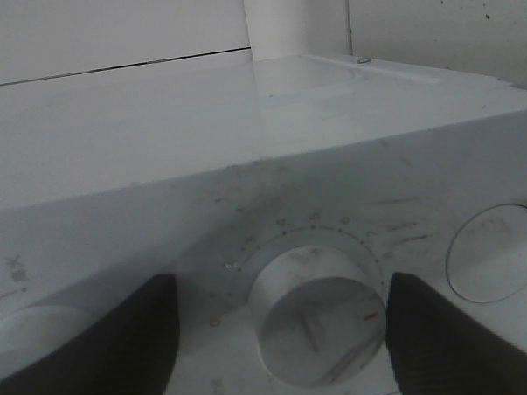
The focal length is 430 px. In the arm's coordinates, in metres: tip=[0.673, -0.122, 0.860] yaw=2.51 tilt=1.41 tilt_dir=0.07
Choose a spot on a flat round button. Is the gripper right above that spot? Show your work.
Flat round button: at (494, 254)
Spot straight below the gripper: (280, 306)
Gap right in the image ≈ -0.005 m (as if seen from straight overhead; perspective puts the point's pixel right of the landing spot)
Gap up in the image ≈ -0.010 m (as if seen from straight overhead; perspective puts the point's pixel above the landing spot)
Image right, in the arm's axes = (cos(yaw), sin(yaw)) = (cos(2.51), sin(2.51)) = (-0.807, 0.590)
Image up, in the arm's axes = (-sin(yaw), cos(yaw)) = (-0.590, -0.807)
Move = gap right × image right + gap up × image up = -0.005 × (-0.807, 0.590) + (-0.010) × (-0.590, -0.807) = (0.010, 0.005) m
Target = tip + move = (0.673, -0.122) + (0.010, 0.005) = (0.683, -0.117) m
Length of the move = √(0.010² + 0.005²) = 0.011 m
Lined up (within 0.02 m)? 0.011 < 0.02, so yes
